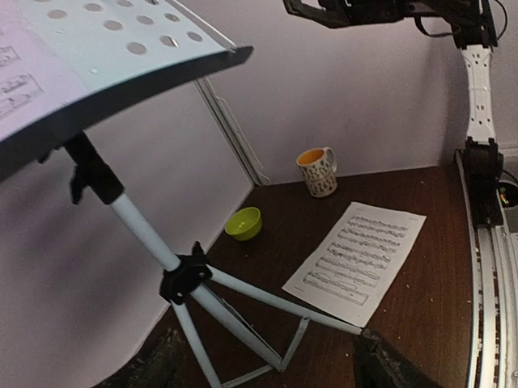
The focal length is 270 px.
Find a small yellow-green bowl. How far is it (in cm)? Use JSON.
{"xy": [247, 230], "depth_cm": 73.0}
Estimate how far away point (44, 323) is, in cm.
43.7
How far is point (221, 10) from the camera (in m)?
0.670
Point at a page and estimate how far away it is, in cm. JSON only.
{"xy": [346, 276], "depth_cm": 52.5}
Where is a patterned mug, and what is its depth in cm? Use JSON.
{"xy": [317, 162], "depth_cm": 71.4}
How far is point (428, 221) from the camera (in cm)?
52.5
